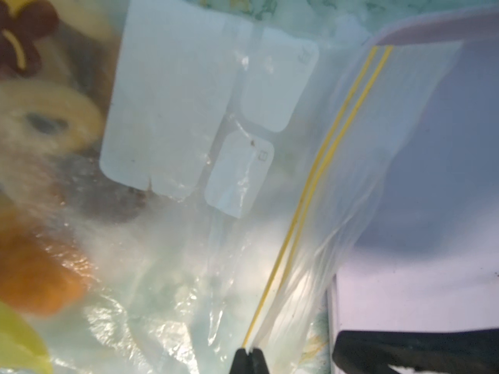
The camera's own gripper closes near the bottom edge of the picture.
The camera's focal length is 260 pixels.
The horizontal offset in the image from the tool tip to the cookies seen at x=37, y=116 is 0.077 m left.
The axial distance from the jaws to the cookies seen at x=37, y=116 is 0.040 m.
To be aimed dead at the cookies seen at x=37, y=116, I should move in my camera view up.
